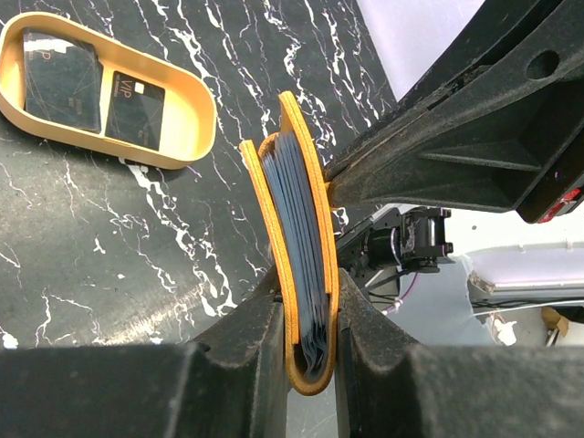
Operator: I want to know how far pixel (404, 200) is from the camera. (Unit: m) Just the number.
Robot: 0.153
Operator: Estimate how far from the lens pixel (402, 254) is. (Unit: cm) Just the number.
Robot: 53.6
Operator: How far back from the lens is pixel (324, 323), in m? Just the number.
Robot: 0.104
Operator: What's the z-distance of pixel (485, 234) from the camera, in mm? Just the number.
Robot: 484
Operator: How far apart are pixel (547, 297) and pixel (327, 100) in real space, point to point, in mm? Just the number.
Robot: 561
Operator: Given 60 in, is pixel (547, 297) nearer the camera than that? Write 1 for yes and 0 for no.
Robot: 1
